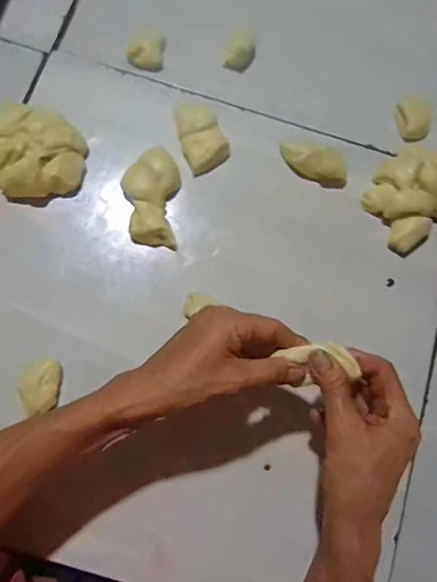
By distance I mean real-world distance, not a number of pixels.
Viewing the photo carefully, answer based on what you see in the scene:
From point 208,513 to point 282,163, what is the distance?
37.0cm

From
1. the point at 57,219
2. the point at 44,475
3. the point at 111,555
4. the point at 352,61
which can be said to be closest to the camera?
the point at 44,475

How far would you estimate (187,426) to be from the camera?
17.86 inches

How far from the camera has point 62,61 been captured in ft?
1.619

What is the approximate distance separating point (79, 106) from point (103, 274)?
187 mm

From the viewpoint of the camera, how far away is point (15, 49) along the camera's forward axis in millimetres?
493

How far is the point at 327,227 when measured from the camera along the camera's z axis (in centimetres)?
47.8

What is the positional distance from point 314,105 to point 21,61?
44.4cm

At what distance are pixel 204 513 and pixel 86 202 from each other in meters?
0.336

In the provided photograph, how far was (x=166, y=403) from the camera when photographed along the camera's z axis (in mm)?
320

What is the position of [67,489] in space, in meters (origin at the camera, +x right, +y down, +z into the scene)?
(-0.143, 0.188, 0.422)

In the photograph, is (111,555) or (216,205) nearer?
(111,555)

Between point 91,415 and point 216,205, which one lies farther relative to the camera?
point 216,205

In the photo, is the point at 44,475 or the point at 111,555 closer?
the point at 44,475

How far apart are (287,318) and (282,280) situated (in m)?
0.042

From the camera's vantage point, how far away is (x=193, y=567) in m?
0.417

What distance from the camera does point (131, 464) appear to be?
17.44 inches

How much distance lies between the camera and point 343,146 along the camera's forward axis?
50.9cm

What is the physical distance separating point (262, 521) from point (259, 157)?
14.76 inches

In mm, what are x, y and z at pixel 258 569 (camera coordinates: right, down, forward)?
(37, 258, 410)

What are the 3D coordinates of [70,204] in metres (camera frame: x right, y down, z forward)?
(-0.155, -0.091, 0.468)

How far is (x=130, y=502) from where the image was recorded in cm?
42.5

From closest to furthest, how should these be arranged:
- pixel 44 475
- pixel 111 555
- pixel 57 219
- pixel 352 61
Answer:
pixel 44 475
pixel 111 555
pixel 57 219
pixel 352 61
